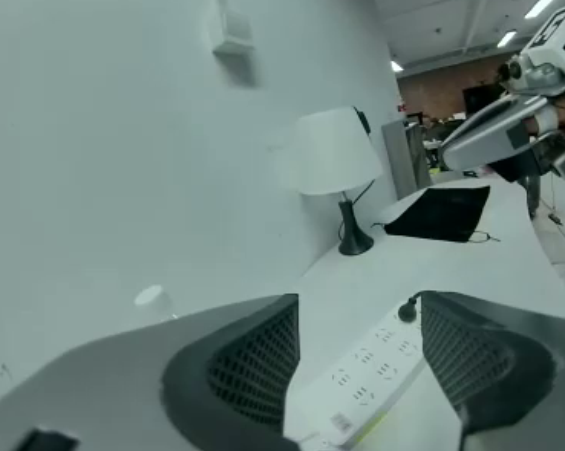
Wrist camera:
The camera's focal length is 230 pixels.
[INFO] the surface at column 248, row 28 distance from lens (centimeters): 39.8
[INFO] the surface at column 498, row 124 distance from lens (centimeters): 11.3
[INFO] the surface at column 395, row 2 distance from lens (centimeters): 184.0
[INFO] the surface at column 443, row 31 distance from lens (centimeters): 254.8
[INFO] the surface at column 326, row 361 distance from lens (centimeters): 33.7
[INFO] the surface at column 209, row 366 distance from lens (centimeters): 6.1
